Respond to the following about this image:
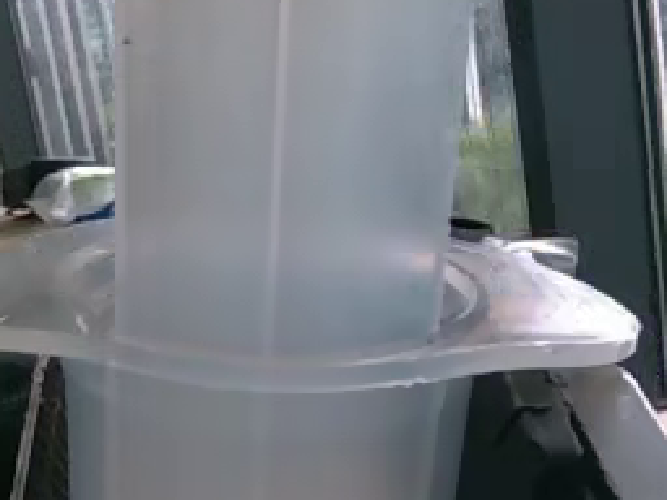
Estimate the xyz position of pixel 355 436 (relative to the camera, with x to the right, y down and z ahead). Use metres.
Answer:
(0.001, 0.013, 0.074)

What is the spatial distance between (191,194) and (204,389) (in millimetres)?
14

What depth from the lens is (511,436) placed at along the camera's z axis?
7.5 centimetres

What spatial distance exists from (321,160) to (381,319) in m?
0.012

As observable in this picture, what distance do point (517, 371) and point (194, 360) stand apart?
2.4 centimetres

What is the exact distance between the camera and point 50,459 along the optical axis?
0.240ft

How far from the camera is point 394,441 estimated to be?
0.075 m

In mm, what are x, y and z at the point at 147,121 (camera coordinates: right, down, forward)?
(-13, -9, 71)

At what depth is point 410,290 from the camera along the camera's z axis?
0.242 feet

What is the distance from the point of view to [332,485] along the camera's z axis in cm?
7.4

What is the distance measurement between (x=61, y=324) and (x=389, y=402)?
0.024 meters

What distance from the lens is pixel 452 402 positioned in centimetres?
7.8

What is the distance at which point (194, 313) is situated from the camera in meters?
0.071

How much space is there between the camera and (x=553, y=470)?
0.232ft

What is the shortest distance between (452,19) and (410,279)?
0.058 feet

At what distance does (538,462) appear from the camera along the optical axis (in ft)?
0.234

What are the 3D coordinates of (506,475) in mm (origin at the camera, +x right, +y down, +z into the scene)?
(12, 16, 76)
